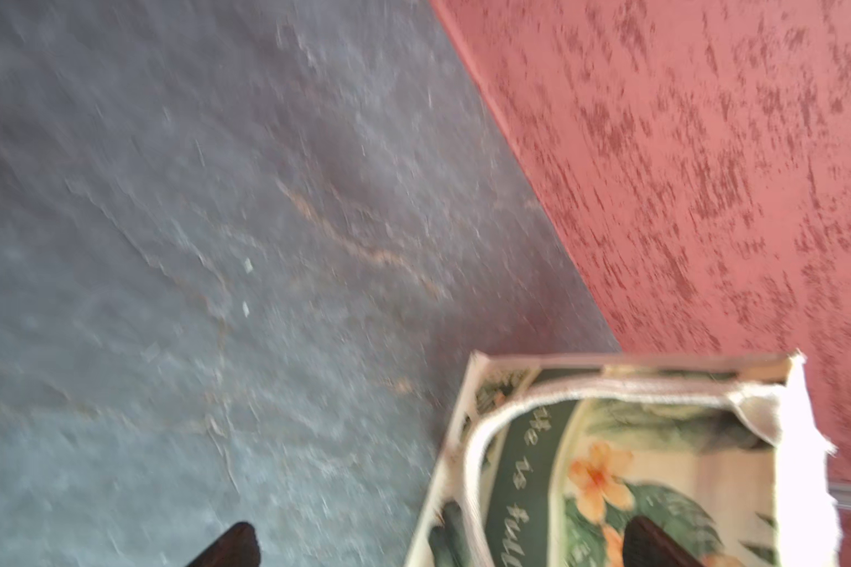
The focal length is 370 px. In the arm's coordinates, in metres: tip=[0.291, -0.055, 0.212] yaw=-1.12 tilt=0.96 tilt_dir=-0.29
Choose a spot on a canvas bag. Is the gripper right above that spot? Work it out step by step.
Canvas bag: pixel (586, 441)
Going straight down, the gripper lands at: (223, 454)
Error right in the picture ≈ 0.164 m
Error up in the picture ≈ 0.007 m
Picture right, in the arm's axes = (cos(yaw), sin(yaw)) = (cos(-1.12), sin(-1.12)) = (0.436, -0.900)
Picture up, in the arm's axes = (-sin(yaw), cos(yaw)) = (0.900, 0.436)
Move = error right · picture right + error up · picture up = 0.164 · (0.436, -0.900) + 0.007 · (0.900, 0.436) = (0.078, -0.145) m
Target = tip + move = (0.291, -0.055) + (0.078, -0.145) = (0.369, -0.200) m
Length of the move = √(0.078² + (-0.145)²) = 0.165 m
Lined up (within 0.02 m)? 0.165 ≥ 0.02, so no
